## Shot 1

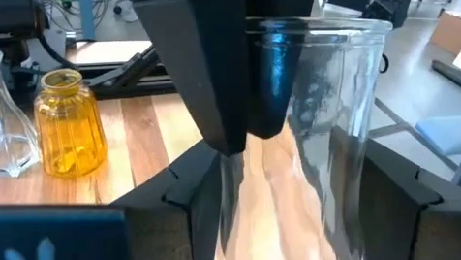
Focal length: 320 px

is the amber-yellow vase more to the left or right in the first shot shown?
Left.

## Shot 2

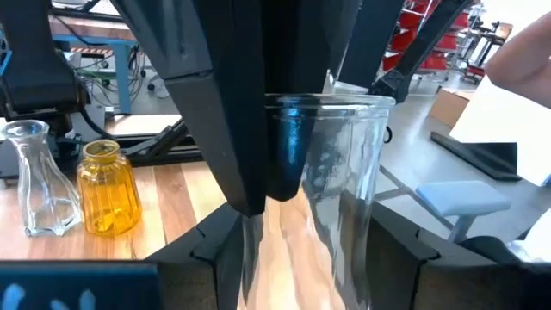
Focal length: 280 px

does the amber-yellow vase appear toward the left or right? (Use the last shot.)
Left.

